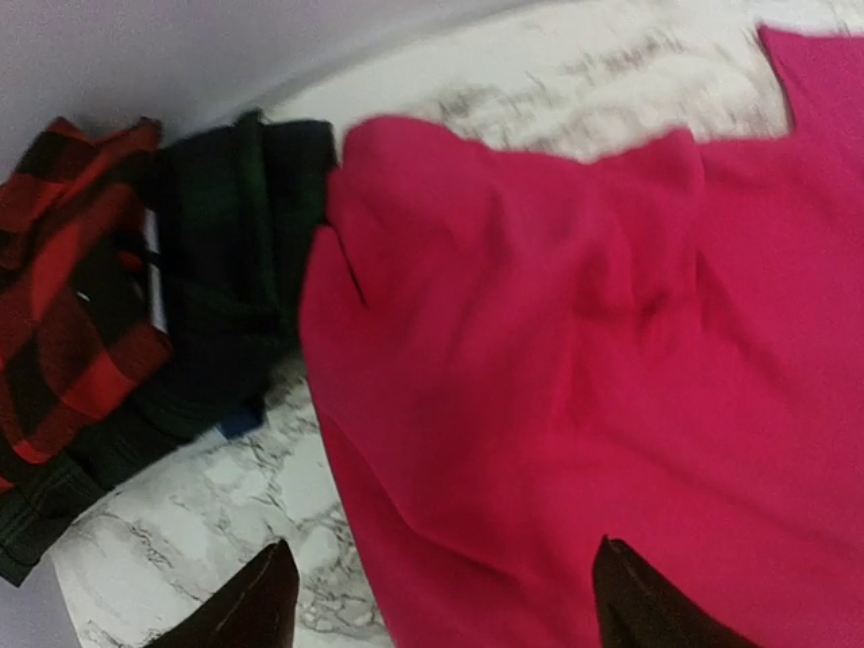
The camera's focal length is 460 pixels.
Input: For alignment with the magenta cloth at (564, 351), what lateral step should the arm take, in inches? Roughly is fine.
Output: Estimate: 2 in right.
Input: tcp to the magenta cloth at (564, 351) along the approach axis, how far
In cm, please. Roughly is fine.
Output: 12 cm in the pointing direction.
